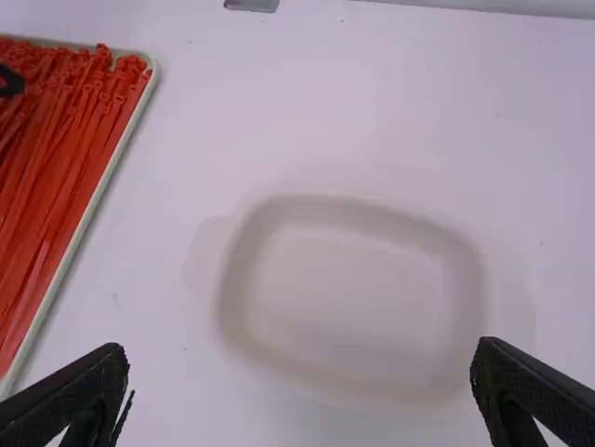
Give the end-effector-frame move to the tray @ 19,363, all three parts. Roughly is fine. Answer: left: 22 cm, down: 15 cm, forward: 14 cm
